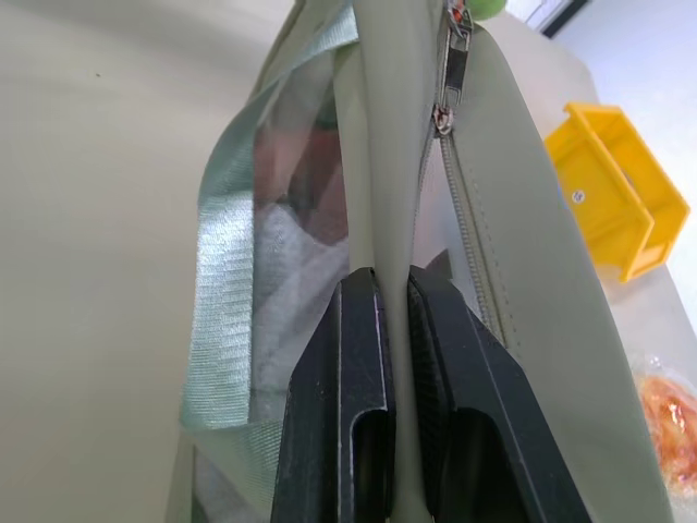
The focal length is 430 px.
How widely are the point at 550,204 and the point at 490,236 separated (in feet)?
0.055

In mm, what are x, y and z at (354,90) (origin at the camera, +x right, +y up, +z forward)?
(3, 42, 107)

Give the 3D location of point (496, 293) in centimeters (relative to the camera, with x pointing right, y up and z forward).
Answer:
(3.6, -0.8, 10.2)

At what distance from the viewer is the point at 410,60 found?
0.343 ft

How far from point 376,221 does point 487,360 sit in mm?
36

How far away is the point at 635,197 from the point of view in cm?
38.7

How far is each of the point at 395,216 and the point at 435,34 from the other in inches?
2.62

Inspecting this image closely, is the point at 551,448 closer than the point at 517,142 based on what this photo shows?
Yes

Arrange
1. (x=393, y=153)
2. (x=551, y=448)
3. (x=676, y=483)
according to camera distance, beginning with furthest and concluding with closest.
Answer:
(x=676, y=483), (x=393, y=153), (x=551, y=448)

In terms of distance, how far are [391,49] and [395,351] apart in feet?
0.240

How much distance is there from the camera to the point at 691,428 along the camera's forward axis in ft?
1.172

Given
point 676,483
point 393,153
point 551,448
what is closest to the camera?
point 551,448

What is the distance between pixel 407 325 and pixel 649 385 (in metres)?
0.417

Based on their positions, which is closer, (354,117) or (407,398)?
(407,398)

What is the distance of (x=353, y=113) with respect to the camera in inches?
4.15

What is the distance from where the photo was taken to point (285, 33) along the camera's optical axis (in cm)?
15.3

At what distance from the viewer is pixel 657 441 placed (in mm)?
344

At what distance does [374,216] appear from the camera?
0.293 feet

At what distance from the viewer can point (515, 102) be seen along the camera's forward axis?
0.390ft

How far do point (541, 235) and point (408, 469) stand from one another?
0.220ft

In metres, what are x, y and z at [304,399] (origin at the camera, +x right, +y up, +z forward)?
(-0.005, -0.019, 0.060)

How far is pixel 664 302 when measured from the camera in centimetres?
52.4

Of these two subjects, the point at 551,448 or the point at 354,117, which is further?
the point at 354,117
